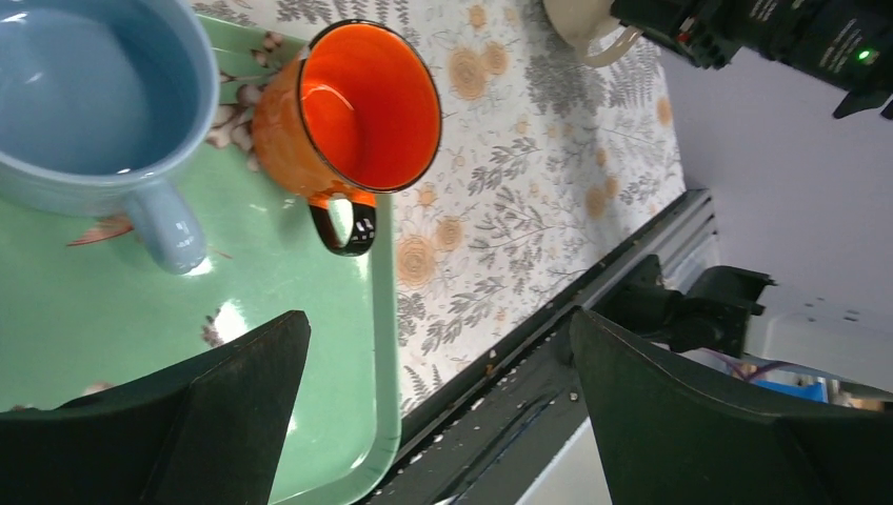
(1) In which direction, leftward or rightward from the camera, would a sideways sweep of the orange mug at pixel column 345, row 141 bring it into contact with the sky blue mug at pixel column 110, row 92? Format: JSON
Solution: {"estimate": "leftward"}
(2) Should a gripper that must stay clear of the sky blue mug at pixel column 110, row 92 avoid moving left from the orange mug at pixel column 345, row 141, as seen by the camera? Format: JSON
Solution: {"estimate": "yes"}
